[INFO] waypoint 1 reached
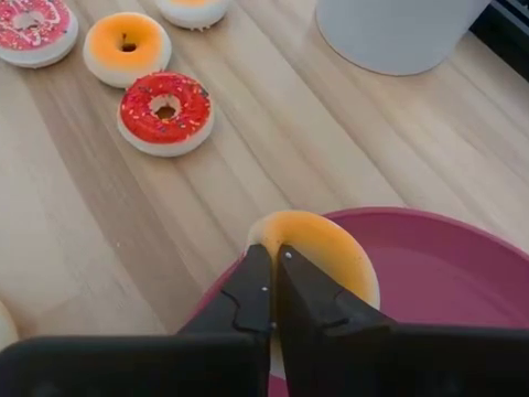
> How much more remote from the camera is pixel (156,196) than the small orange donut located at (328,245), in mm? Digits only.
65
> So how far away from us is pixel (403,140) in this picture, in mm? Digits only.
213
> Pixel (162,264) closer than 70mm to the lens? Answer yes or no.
no
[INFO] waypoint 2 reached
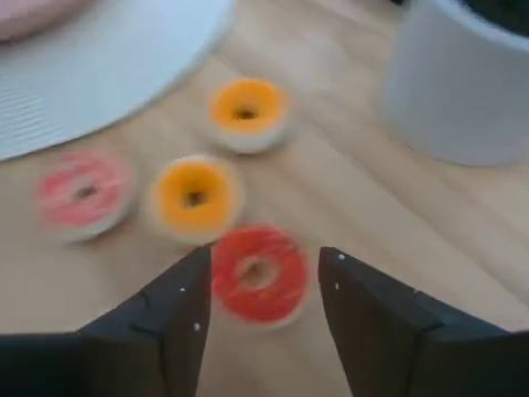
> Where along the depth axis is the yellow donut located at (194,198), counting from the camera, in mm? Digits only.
176
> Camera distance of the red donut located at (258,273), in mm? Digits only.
158
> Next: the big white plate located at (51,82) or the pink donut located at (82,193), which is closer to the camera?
pink donut
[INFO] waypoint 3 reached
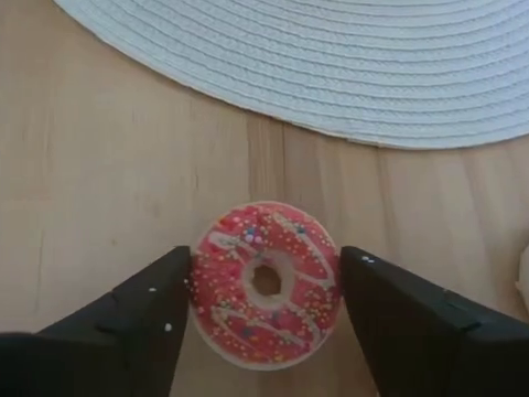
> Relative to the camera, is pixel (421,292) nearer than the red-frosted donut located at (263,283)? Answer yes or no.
yes
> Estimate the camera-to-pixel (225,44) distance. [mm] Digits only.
138
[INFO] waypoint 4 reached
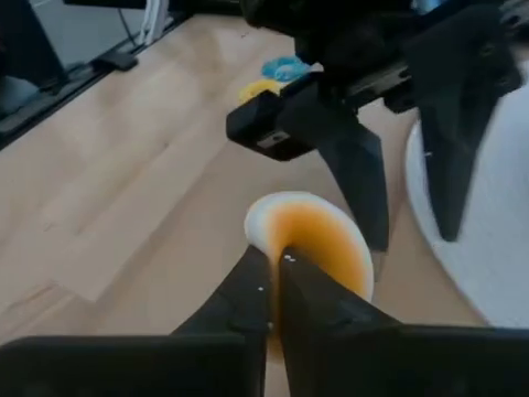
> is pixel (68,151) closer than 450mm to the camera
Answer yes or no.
yes
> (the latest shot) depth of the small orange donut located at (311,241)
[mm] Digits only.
112
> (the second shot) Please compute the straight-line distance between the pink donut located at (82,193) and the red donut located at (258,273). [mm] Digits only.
98
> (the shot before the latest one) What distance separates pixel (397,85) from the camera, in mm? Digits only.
144
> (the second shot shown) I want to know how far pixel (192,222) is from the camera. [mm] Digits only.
168
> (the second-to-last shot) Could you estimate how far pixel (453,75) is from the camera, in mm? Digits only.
150
